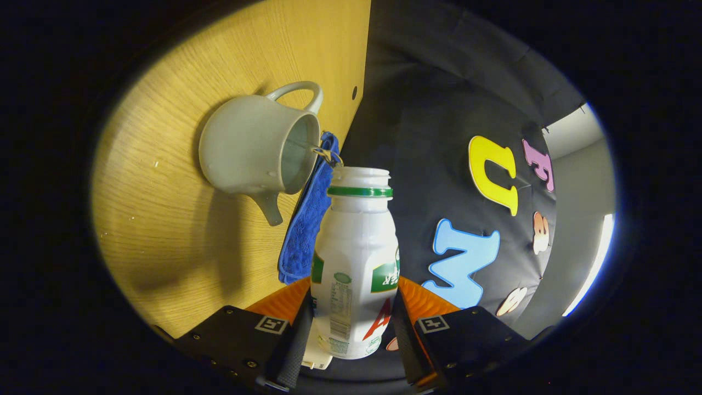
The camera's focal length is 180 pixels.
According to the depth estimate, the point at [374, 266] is 9 cm from the camera.
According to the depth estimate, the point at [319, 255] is 9 cm from the camera.
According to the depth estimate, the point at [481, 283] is 42 cm from the camera.
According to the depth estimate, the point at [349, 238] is 9 cm from the camera.
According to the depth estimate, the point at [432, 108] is 55 cm from the camera.
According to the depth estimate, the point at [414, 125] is 54 cm from the camera.
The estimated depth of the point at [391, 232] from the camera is 9 cm.
